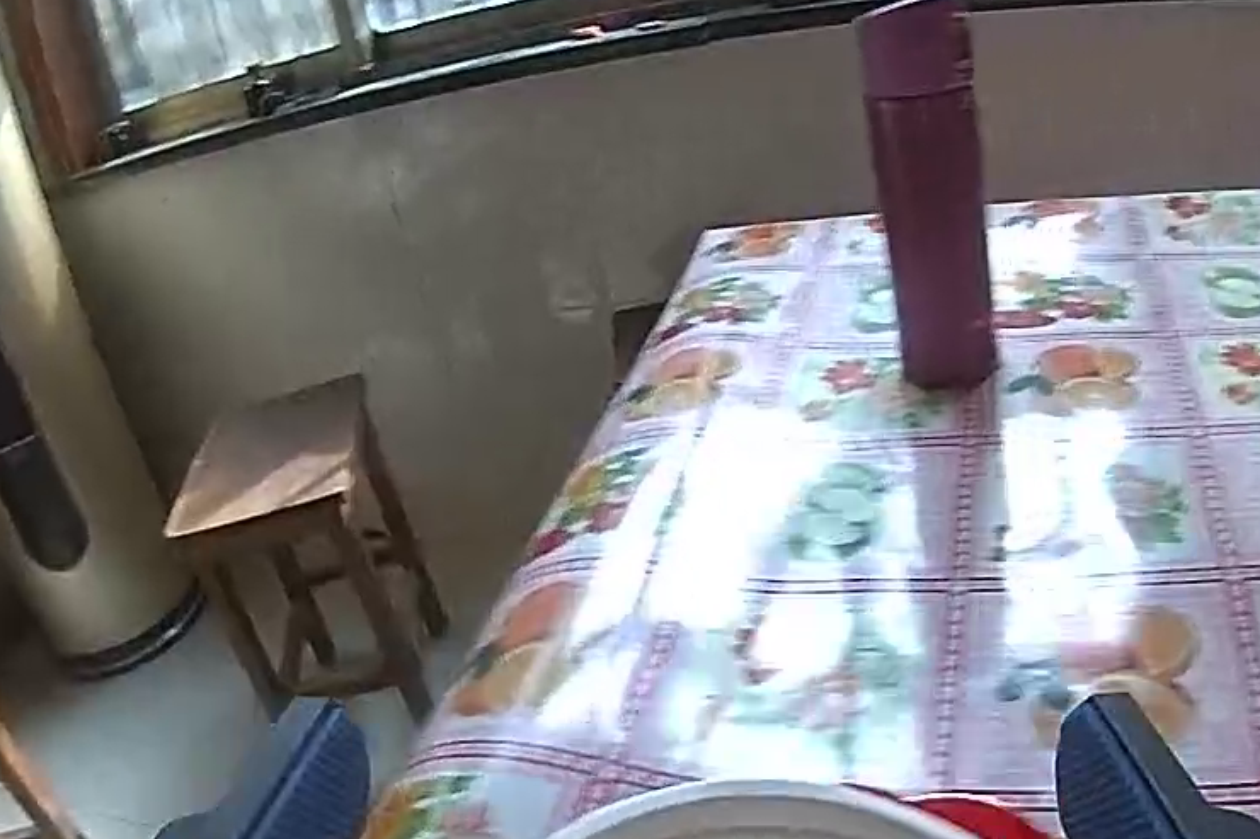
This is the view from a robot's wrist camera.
Q1. If only the left half of the picture were kept, would the purple flask be cropped out?
A1. yes

Q2. If this photo were printed and then turned round through a full circle, which side would the purple flask be on, left or right?
A2. right

